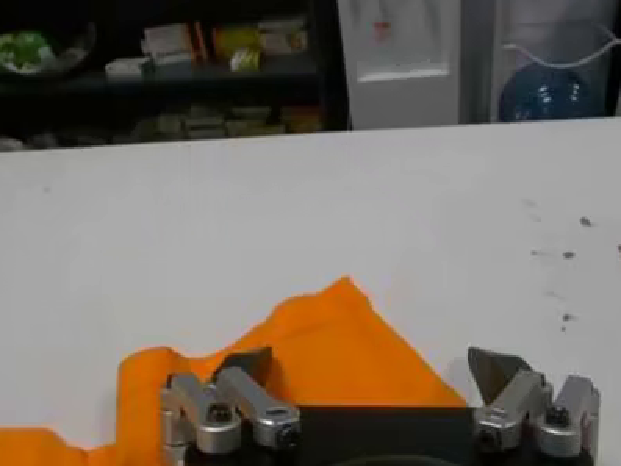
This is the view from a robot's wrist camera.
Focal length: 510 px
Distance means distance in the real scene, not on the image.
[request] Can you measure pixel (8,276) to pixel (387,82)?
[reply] The vector from pixel (8,276) to pixel (387,82) has a length of 117.6 cm.
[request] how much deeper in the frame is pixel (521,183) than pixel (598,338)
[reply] The depth of pixel (521,183) exceeds that of pixel (598,338) by 10.0 cm.
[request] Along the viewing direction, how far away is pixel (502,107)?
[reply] Pixel (502,107) sits 141.5 cm from the camera.
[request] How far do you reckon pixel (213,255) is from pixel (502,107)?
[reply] The actual distance between pixel (213,255) and pixel (502,107) is close to 131.1 cm.
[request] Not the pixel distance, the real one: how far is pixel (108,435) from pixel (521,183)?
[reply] As the crow flies, pixel (108,435) to pixel (521,183) is 26.8 cm.
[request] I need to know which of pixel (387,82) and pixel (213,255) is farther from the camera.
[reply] Given pixel (387,82) and pixel (213,255), the farther one from the lens is pixel (387,82).
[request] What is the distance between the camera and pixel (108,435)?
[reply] Measured from the camera, pixel (108,435) is 22.5 cm away.
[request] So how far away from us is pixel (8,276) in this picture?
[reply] The camera sees pixel (8,276) at a depth of 33.1 cm.
